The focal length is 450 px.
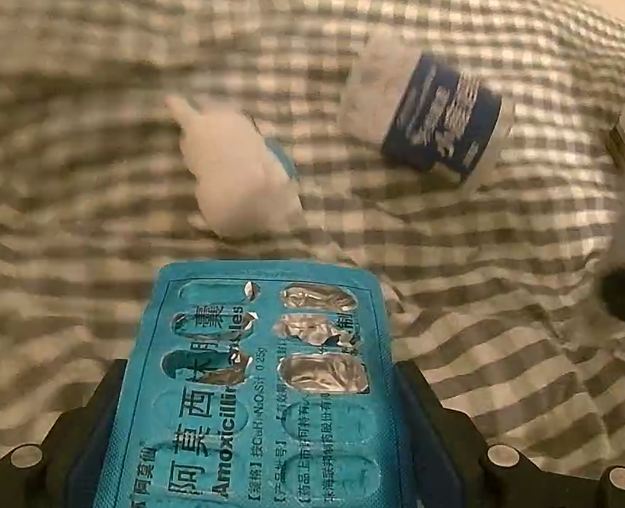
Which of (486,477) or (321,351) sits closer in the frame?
(486,477)

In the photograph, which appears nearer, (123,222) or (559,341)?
(559,341)

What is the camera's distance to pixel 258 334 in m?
0.111

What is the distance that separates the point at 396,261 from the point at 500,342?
69mm

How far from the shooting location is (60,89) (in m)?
0.197

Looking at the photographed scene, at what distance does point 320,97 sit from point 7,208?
185 millimetres

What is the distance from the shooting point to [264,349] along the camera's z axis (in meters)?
0.108

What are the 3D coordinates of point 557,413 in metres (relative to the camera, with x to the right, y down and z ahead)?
(0.092, 0.058, 0.140)

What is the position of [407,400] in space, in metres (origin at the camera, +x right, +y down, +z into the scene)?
(0.022, 0.033, 0.097)

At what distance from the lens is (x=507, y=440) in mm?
135

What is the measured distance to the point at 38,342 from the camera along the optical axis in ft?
0.440

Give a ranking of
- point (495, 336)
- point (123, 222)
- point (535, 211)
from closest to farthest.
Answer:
1. point (495, 336)
2. point (123, 222)
3. point (535, 211)

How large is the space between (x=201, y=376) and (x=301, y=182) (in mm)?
143

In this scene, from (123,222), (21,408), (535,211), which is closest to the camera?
(21,408)

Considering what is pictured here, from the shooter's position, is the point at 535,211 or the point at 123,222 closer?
the point at 123,222

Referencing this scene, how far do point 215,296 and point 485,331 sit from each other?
0.110 m

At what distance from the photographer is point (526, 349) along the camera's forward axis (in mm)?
161

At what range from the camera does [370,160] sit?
241 millimetres

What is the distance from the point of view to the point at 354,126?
23.2cm

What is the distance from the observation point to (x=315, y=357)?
10.9cm

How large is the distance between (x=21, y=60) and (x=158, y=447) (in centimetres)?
20.9

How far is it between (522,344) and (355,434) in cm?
10.0

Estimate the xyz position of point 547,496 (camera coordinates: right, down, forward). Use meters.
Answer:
(0.043, 0.043, 0.064)
